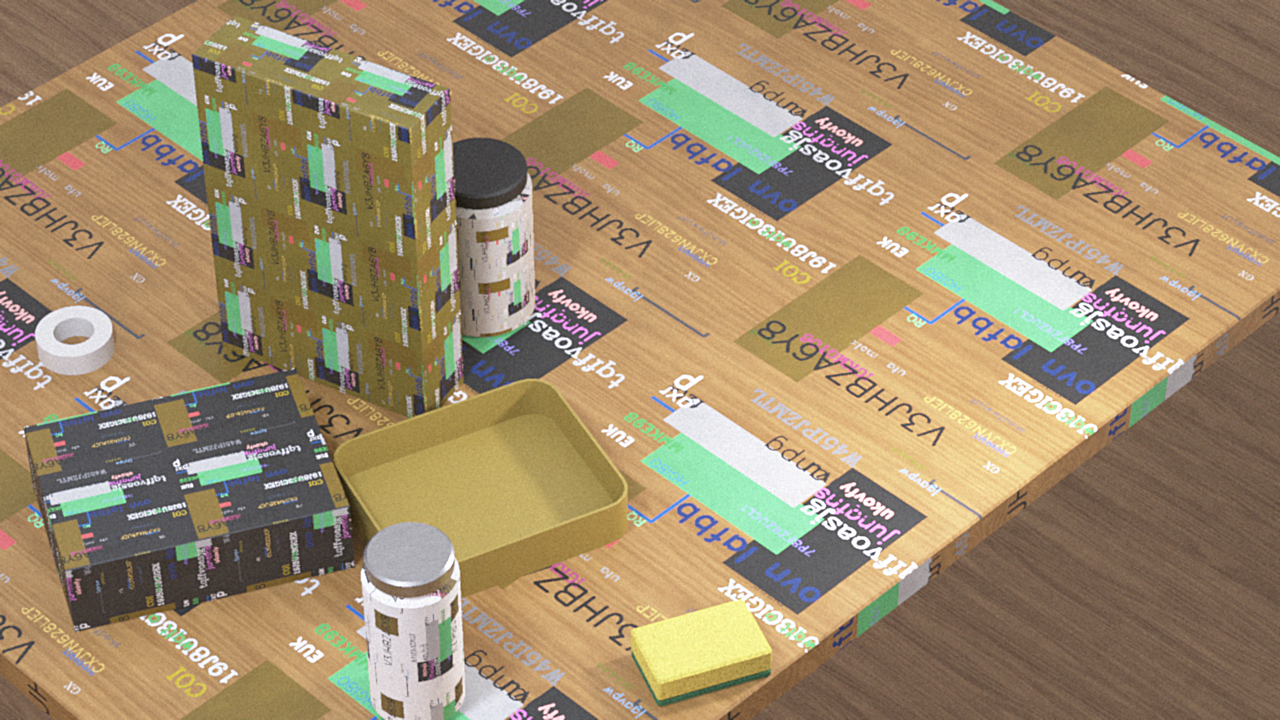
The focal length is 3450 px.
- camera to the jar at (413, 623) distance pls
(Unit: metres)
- Roughly 2.33 m.
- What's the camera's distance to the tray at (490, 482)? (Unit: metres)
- Roughly 2.58 m.
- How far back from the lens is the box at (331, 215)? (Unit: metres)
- Roughly 2.54 m.
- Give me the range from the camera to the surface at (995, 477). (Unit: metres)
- Roughly 2.59 m.
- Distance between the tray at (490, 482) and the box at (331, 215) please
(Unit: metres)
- Roughly 0.23 m.
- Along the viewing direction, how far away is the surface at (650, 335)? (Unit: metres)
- Roughly 2.71 m.
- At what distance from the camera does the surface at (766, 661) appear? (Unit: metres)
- Roughly 2.43 m.
